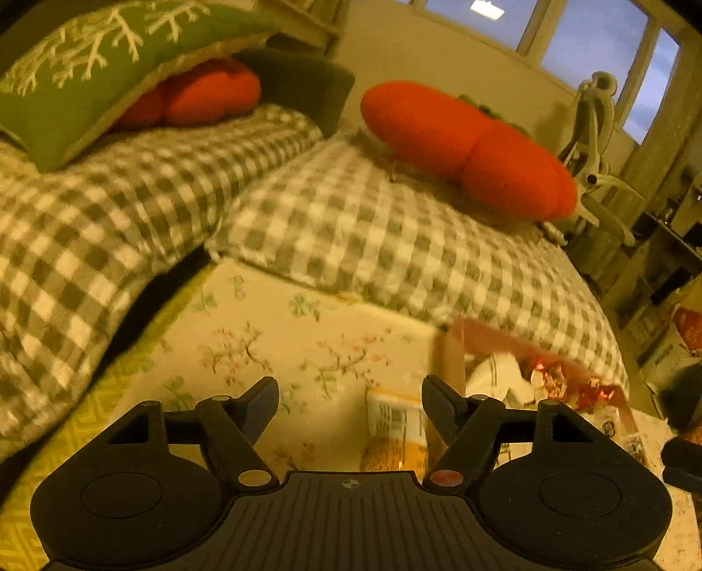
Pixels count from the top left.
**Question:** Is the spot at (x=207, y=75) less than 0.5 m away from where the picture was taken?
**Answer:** yes

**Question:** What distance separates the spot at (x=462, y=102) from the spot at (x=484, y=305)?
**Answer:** 0.290 m

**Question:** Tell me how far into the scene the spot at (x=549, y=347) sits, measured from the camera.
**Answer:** 0.319 m

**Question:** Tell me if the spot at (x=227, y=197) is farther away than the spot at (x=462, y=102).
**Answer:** no

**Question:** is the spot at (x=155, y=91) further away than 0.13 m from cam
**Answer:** yes

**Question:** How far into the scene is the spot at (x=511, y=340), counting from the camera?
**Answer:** 0.284 m

